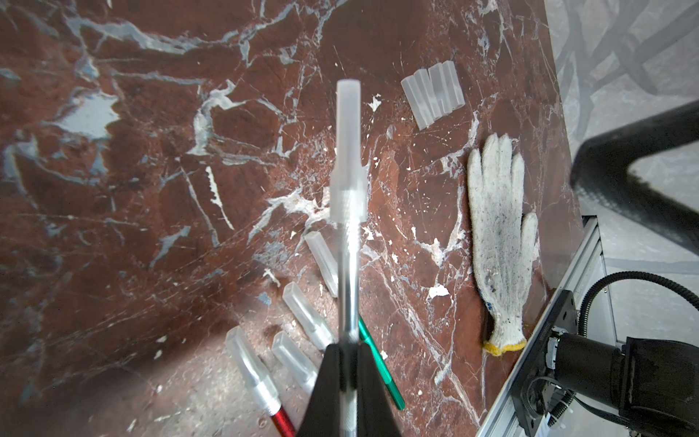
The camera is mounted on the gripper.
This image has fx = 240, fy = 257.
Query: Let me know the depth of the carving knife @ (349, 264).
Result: Approximately 8.3 cm.
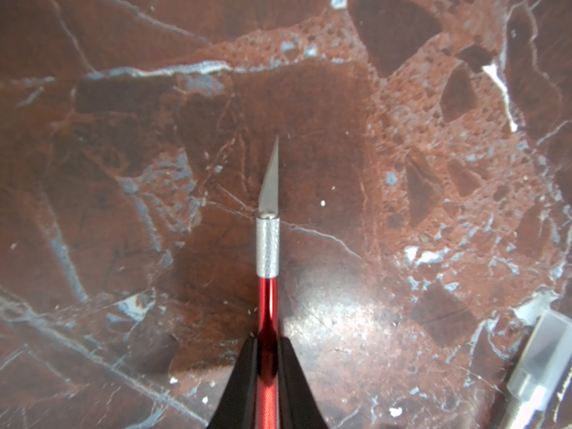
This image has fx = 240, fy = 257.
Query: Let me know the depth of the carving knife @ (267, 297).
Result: Approximately 8.8 cm.
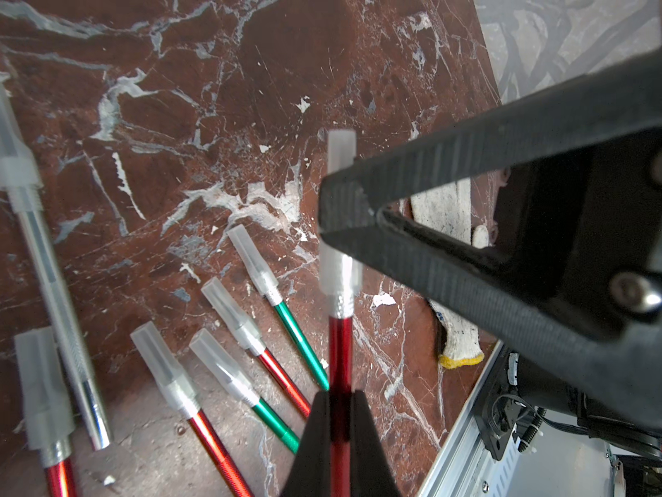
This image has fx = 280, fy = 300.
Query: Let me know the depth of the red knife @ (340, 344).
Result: Approximately 8.0 cm.
